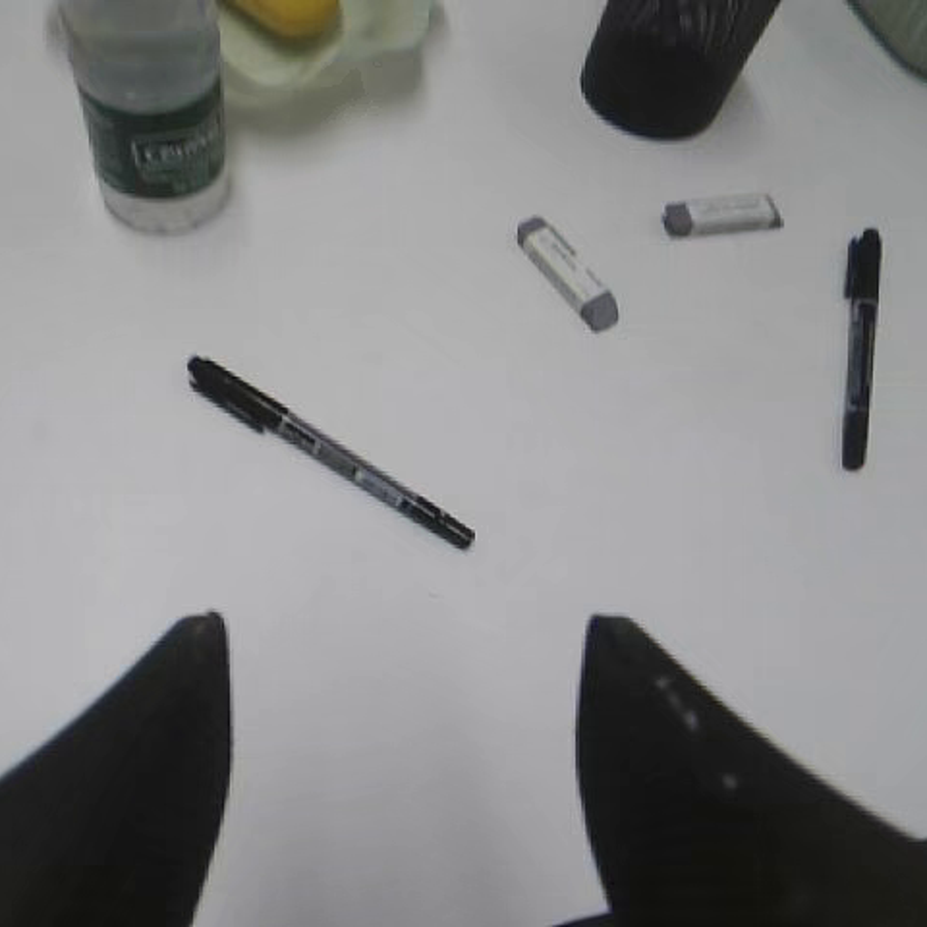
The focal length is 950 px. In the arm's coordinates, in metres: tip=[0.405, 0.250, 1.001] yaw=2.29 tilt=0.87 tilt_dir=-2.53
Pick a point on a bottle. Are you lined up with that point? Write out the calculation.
Bottle: pixel (143, 56)
Where the gripper would land, going straight down: (303, 847)
Error right in the picture ≈ -0.075 m
Error up in the picture ≈ 0.261 m
Picture right, in the arm's axes = (cos(yaw), sin(yaw)) = (cos(2.29), sin(2.29)) = (-0.659, 0.752)
Picture up, in the arm's axes = (-sin(yaw), cos(yaw)) = (-0.752, -0.659)
Move = error right * picture right + error up * picture up = -0.075 * (-0.659, 0.752) + 0.261 * (-0.752, -0.659) = (-0.147, -0.228) m
New position = tip + move = (0.405, 0.250) + (-0.147, -0.228) = (0.258, 0.022) m
Length of the move = sqrt((-0.147)^2 + (-0.228)^2) = 0.271 m
Lined up (within 0.02 m)? 0.271 >= 0.02, so no
